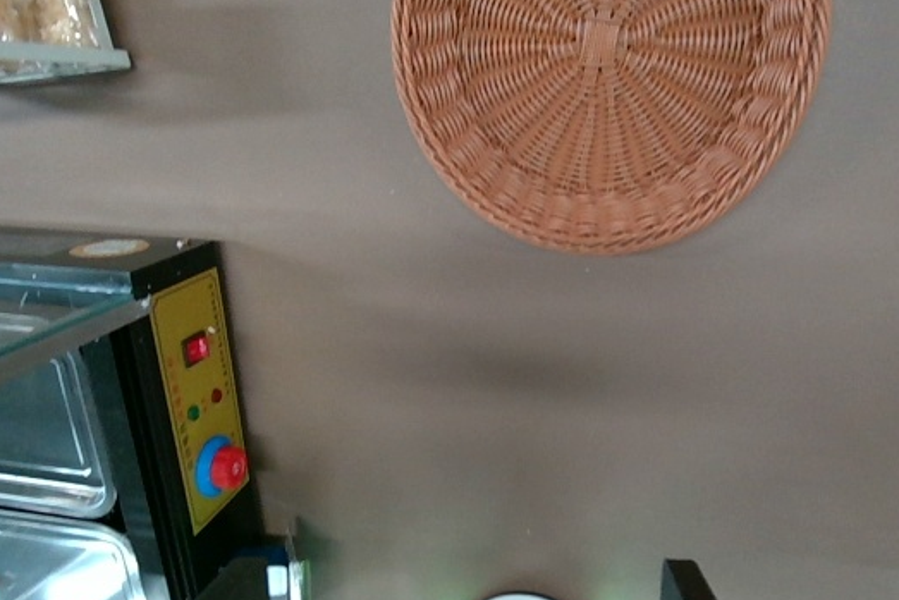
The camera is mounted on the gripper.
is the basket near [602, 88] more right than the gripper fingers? Yes.
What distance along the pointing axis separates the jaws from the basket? Approx. 37.4 cm.
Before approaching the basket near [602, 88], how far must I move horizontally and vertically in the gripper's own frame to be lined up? 7.6 cm right, 19.5 cm up.
